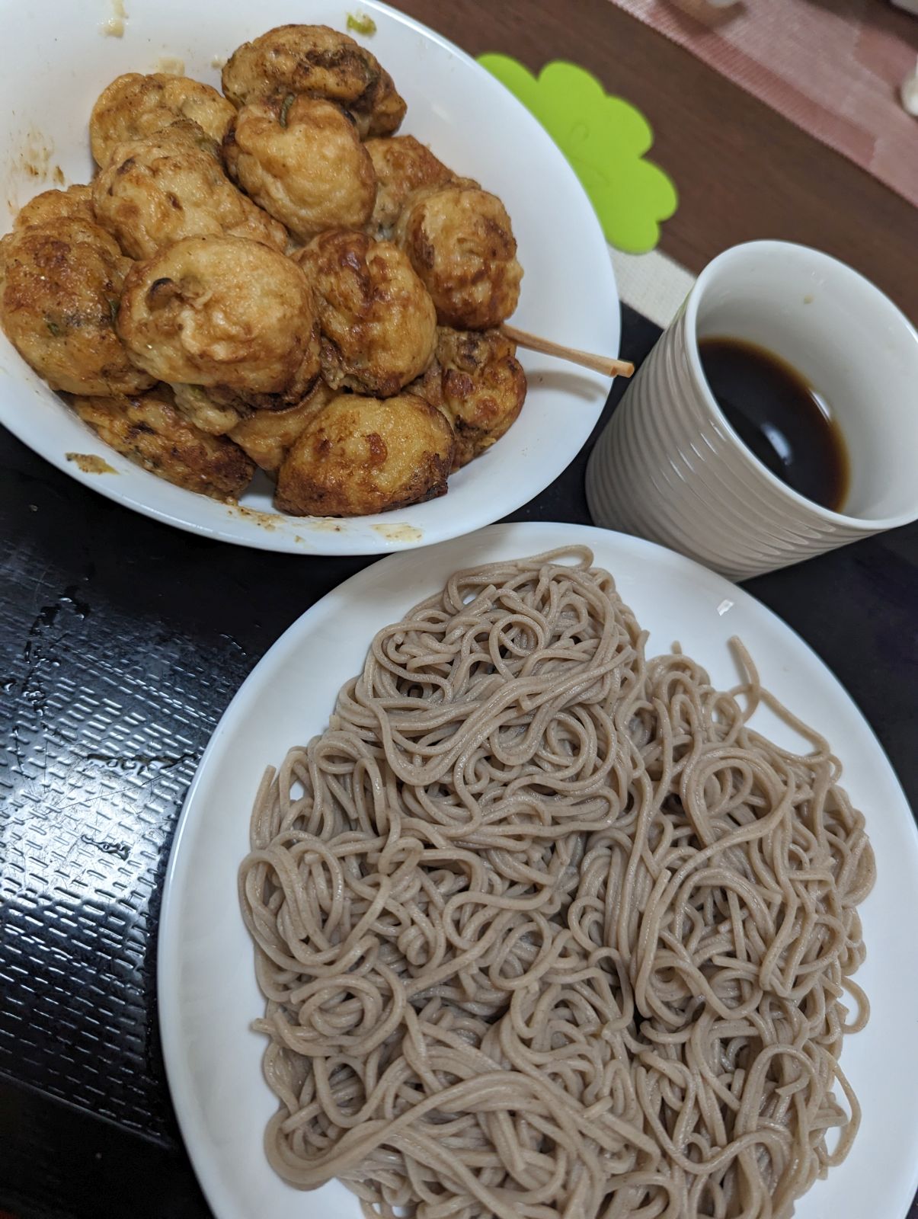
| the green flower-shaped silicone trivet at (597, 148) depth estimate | 320mm |
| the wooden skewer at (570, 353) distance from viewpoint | 240mm |
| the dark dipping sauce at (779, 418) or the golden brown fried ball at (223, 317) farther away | the dark dipping sauce |
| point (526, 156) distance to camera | 254mm |
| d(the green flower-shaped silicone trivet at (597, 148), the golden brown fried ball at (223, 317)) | 189mm |
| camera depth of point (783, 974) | 258mm |
